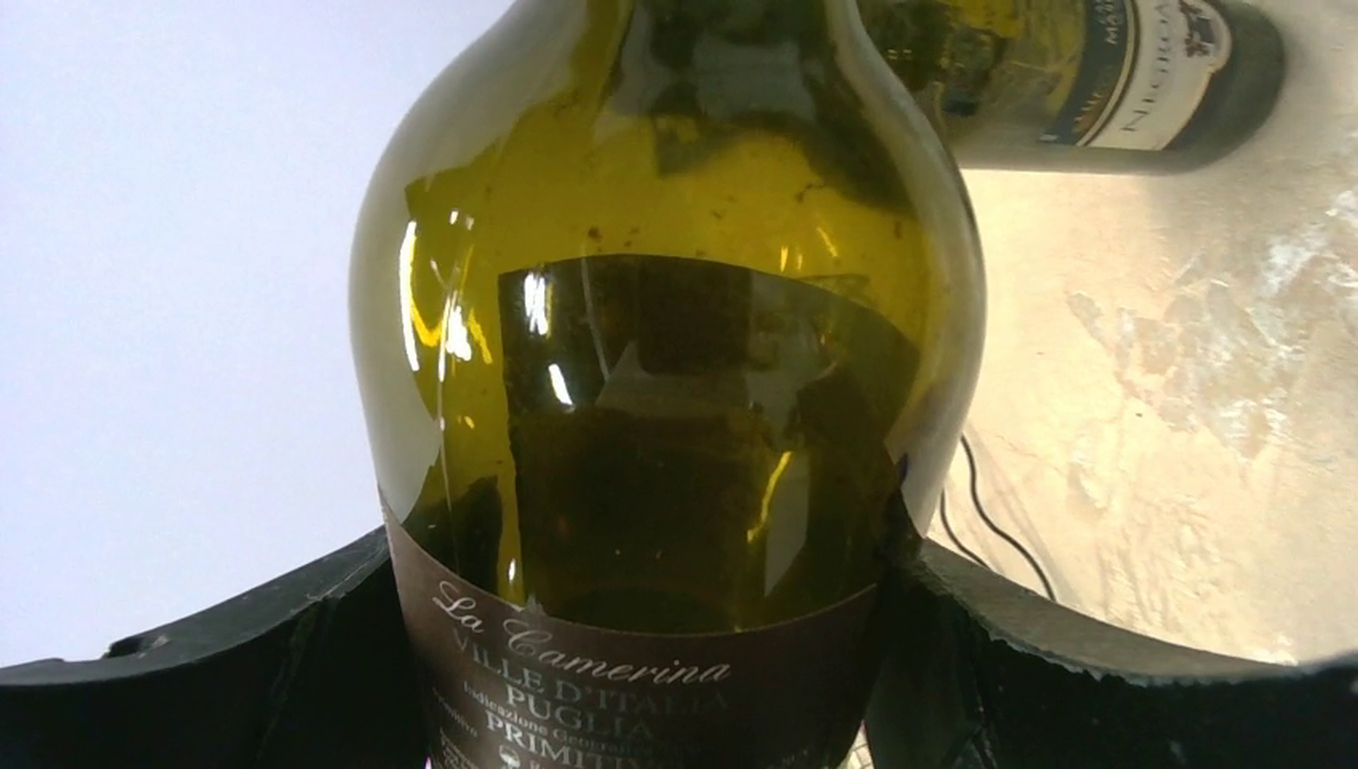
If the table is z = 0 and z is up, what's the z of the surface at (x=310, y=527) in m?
Approx. 0.385 m
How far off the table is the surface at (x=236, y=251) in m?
Approx. 0.407 m
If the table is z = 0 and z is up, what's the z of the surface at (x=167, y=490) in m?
Approx. 0.475 m
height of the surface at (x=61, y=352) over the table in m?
Approx. 0.524 m
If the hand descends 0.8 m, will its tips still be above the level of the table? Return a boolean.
False
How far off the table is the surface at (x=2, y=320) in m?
Approx. 0.552 m
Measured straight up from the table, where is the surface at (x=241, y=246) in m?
Approx. 0.403 m
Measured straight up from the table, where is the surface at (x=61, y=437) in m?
Approx. 0.531 m
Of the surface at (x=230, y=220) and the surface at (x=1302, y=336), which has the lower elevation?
The surface at (x=1302, y=336)
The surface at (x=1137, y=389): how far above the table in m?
Approx. 0.000 m
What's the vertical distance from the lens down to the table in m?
Approx. 0.373 m
